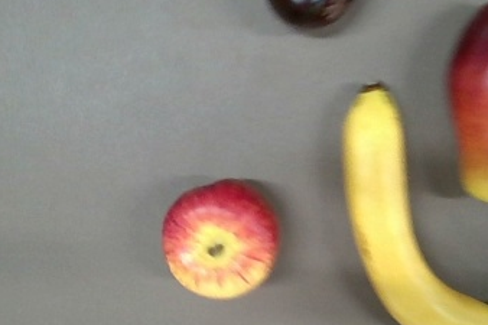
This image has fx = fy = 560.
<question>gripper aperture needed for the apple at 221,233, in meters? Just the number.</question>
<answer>0.069</answer>
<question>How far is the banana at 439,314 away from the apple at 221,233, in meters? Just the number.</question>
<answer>0.148</answer>
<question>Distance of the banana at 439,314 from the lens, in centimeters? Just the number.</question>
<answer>35.5</answer>
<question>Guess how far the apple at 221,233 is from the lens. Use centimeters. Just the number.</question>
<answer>32.7</answer>
